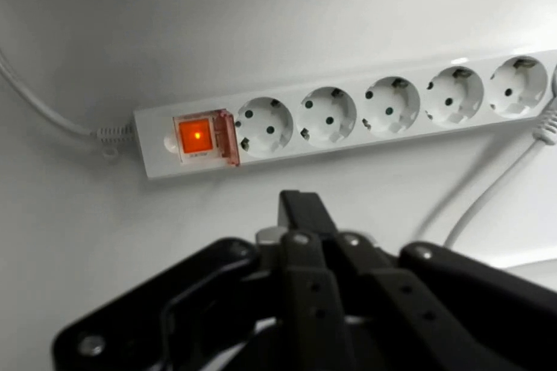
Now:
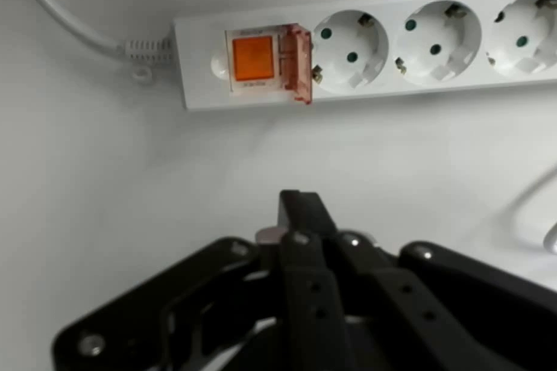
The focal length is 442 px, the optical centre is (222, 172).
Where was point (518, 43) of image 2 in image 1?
[387, 112]
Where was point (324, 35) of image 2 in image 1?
[247, 115]
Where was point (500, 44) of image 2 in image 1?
[373, 113]
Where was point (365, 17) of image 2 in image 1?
[274, 101]
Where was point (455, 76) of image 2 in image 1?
[344, 139]
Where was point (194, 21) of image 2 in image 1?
[149, 111]
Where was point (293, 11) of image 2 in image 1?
[221, 100]
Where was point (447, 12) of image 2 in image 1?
[332, 94]
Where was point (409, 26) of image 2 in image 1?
[307, 105]
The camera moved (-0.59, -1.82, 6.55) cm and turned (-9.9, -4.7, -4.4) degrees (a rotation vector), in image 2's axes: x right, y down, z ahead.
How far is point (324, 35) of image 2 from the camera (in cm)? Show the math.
Same point in image 1: (247, 115)
Lens distortion: small
With the camera's turn undone = (247, 115) rotated by (9.9, 4.7, 4.4) degrees = (293, 38)
Parallax in x = 293 − 324 = -31 px
Pixels from centre = 293 − 222 = 71 px
Depth = (focal length × move right − pixels from centre × move ahead) ÷ parallax = (442 × (-0.59) − 71 × 6.55) ÷ (-31) = (-260.78 − 465.05) ÷ (-31) = -725.83 ÷ (-31) = 23.4 cm
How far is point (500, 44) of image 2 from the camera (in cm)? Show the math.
Same point in image 1: (373, 113)
Lens distortion: small
With the camera's turn undone = (373, 113) rotated by (9.9, 4.7, 4.4) degrees = (429, 44)
Parallax in x = 429 − 500 = -71 px
Pixels from centre = 429 − 222 = 207 px
Depth = (focal length × move right − pixels from centre × move ahead) ÷ parallax = (442 × (-0.59) − 207 × 6.55) ÷ (-71) = (-260.78 − 1355.85) ÷ (-71) = -1616.63 ÷ (-71) = 22.8 cm
